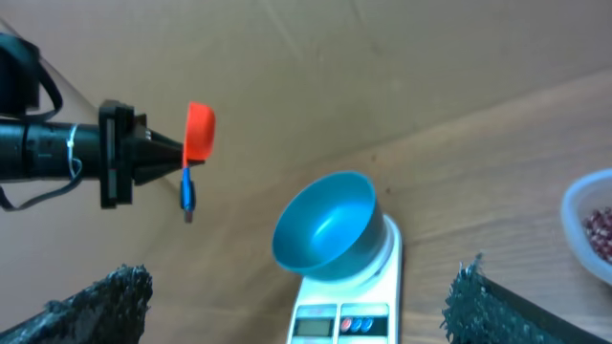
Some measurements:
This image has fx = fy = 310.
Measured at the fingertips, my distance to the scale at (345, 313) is 336 mm.
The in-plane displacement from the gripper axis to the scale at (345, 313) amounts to 52 mm to the right and 257 mm down.
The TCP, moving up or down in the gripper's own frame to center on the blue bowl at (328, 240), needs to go 226 mm down.
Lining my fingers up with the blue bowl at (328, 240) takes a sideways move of 36 mm to the right.
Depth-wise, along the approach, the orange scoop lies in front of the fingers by 247 mm.
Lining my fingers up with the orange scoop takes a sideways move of 109 mm to the left.
